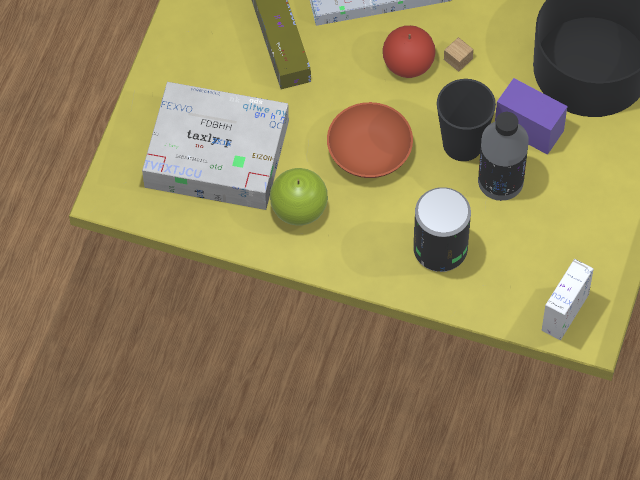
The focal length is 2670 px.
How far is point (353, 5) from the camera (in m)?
3.775
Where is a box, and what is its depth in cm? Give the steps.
Pixel: (216, 145)
Opposite edges: (153, 133), (279, 157)
Size in the image = sqrt((279 - 153)**2 + (157 - 133)**2) = 128 px
Real size ~ 17.7 cm
Distance = focal length * real size / size in the image = 2670 * 17.7 / 128 = 369.2 cm
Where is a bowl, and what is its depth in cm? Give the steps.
Pixel: (369, 140)
Opposite edges: (327, 140), (412, 140)
Size in the image = 412 - 327 = 85 px
Real size ~ 11.7 cm
Distance = focal length * real size / size in the image = 2670 * 11.7 / 85 = 367.5 cm
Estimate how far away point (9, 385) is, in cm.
454.0
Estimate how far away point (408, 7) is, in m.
3.799
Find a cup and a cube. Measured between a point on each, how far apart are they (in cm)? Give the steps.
Cup: pixel (464, 117), depth ~ 368.8 cm
Cube: pixel (458, 54), depth ~ 373.2 cm
Difference in the image plane ~ 9.0 cm
Depth difference = 373.2 - 368.8 = 4.4 cm
Distance = sqrt(difference in the image plane**2 + depth difference**2) = sqrt(9.0**2 + 4.4**2) = 10.0 cm
